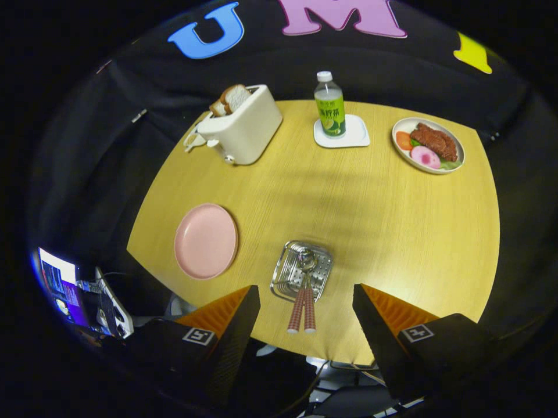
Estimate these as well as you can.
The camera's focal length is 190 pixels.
Input: Can you see whether the small square white-framed marker near (x=198, y=335) or the spot at (x=192, y=247) is farther from the camera?
Output: The spot at (x=192, y=247).
Input: Between the spot at (x=254, y=208) and the small square white-framed marker near (x=198, y=335), what's the distance? (Unit: centimetres)
Output: About 38.8 cm.
Input: I'd like the distance from the camera to the spot at (x=179, y=226). (Unit: centimetres)
Output: About 47.7 cm.
Input: Please report the distance between the lens and the spot at (x=350, y=248). (Unit: centimetres)
Output: About 32.7 cm.
Input: Give the depth of the spot at (x=296, y=198) relative to the camera. (Unit: centimetres)
Output: About 41.7 cm.
Input: What's farther from the viewpoint: the spot at (x=200, y=100) or the spot at (x=254, y=208)?
Output: The spot at (x=200, y=100).
Input: how far the spot at (x=179, y=226) from the spot at (x=468, y=217)
(Unit: centimetres)
Output: About 70.6 cm.
